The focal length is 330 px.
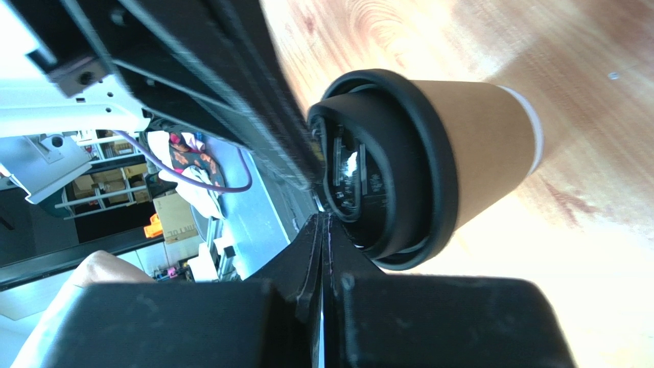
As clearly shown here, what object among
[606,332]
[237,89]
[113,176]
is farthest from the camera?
[113,176]

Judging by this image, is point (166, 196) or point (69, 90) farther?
point (166, 196)

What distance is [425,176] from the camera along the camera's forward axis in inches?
4.52

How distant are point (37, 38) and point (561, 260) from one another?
24.7 cm

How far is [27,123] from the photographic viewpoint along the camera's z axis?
33.6 centimetres

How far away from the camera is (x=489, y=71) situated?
0.18 meters

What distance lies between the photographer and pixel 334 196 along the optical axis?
0.15 m

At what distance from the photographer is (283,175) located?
128 millimetres

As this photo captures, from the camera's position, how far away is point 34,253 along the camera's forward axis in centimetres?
380.4

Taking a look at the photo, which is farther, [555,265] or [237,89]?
[555,265]

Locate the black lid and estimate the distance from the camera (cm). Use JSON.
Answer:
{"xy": [399, 153], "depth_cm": 11.2}

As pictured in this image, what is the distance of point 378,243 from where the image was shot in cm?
12.3

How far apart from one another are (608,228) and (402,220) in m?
0.11

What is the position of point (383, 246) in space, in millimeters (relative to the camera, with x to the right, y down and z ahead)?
(22, 23, 120)

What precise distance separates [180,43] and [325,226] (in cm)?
7.7

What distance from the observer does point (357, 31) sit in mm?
264

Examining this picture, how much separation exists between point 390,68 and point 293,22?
15.3cm

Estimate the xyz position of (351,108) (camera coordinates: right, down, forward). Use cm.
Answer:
(1.1, -2.8, 12.4)
